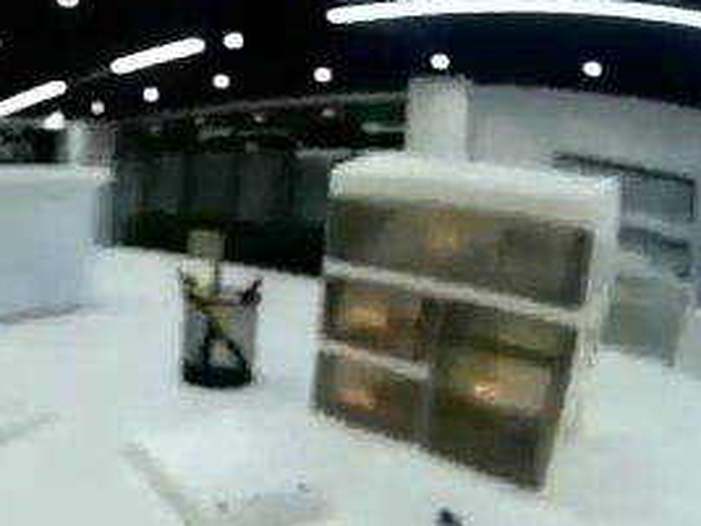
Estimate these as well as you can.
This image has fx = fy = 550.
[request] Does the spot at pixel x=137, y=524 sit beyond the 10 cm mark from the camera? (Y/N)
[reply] Y
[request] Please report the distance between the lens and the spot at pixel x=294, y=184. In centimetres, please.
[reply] About 551.2 cm
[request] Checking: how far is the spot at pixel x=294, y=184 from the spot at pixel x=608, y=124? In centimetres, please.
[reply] About 321.8 cm
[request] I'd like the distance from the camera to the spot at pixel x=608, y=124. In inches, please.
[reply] About 195.1 in
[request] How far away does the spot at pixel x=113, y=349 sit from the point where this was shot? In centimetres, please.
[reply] About 65.1 cm
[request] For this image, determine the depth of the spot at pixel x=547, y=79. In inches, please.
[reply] About 197.6 in
